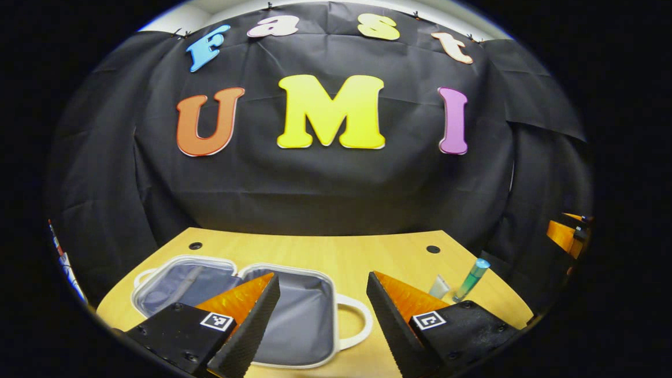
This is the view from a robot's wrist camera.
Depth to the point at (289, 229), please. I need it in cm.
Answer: Approx. 62 cm
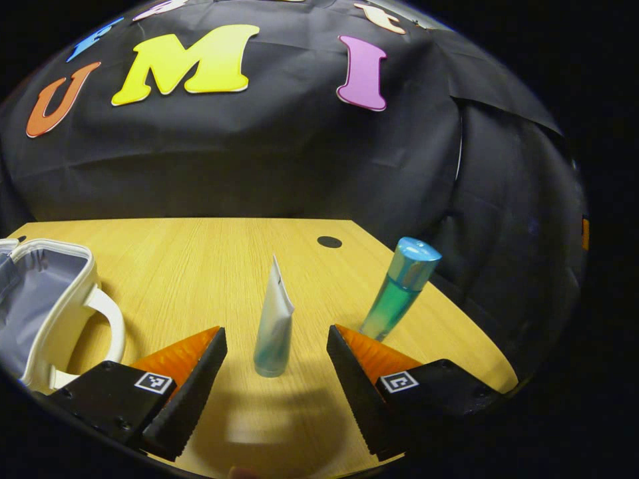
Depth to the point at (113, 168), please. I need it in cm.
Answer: Approx. 28 cm
